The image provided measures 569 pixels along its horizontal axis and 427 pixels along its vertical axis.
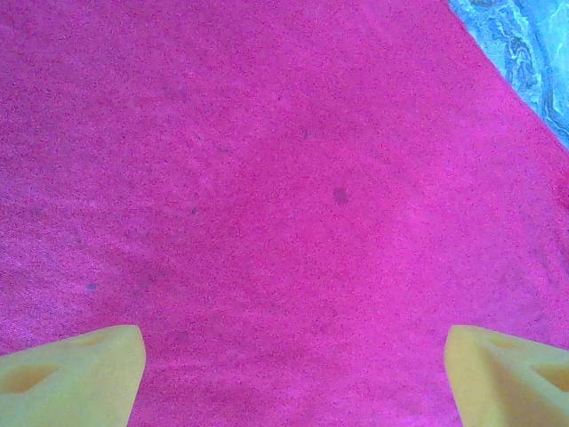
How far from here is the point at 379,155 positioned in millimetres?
226

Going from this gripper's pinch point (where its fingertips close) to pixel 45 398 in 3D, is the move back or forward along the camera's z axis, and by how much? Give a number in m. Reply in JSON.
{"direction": "back", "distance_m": 0.033}

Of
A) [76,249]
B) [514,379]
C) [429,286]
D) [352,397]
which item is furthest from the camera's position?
[429,286]

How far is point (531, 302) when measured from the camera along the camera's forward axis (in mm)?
334

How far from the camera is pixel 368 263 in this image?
0.228 m

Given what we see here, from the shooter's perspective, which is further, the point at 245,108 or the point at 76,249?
the point at 245,108

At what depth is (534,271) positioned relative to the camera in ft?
1.091

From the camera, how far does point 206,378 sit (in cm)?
17.9

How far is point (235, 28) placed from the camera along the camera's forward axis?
17.4cm

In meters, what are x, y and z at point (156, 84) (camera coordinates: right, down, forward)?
(-0.061, -0.059, 0.158)

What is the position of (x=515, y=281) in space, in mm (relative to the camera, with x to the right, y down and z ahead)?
(208, 62, 317)

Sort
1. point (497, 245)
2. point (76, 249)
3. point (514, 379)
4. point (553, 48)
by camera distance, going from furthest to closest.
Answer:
point (553, 48)
point (497, 245)
point (76, 249)
point (514, 379)

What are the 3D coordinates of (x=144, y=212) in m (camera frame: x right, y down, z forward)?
(-0.066, -0.001, 0.160)

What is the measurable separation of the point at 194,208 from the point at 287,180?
0.054 m

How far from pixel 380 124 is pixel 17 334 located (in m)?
0.217

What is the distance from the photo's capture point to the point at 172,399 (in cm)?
17.2

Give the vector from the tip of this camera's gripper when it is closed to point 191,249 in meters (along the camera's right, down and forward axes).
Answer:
(-0.049, -0.018, 0.079)

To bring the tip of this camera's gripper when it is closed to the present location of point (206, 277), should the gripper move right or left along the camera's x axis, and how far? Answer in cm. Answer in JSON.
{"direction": "left", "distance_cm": 4.3}

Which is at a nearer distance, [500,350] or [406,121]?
[500,350]

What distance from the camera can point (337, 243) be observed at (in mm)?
215

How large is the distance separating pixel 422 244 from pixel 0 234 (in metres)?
0.241

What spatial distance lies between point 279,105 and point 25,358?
0.509 feet

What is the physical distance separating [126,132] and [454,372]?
0.500 feet

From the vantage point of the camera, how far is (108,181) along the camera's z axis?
0.152 m

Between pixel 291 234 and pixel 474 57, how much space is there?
0.205 m

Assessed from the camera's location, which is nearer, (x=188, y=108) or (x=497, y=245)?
(x=188, y=108)

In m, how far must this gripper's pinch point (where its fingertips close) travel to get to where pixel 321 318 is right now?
0.125
